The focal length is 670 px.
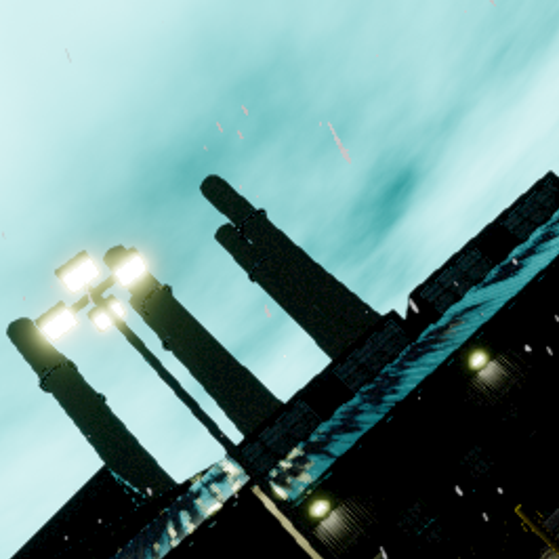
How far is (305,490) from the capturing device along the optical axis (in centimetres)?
2034

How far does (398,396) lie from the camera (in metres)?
22.4

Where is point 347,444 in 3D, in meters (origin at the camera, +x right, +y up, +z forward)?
(2.23, -5.54, 21.56)

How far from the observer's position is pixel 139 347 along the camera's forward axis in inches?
513

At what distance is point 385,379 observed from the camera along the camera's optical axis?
1038 inches

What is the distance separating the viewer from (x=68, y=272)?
41.5ft

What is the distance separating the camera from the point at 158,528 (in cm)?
1808

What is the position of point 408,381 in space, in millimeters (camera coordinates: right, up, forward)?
(4520, -3715, 23215)

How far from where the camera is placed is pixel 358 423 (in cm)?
2310

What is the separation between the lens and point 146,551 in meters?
16.3

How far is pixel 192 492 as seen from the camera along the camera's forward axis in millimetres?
19435

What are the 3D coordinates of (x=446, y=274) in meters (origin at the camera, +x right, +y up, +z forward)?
(8.48, 0.03, 34.16)
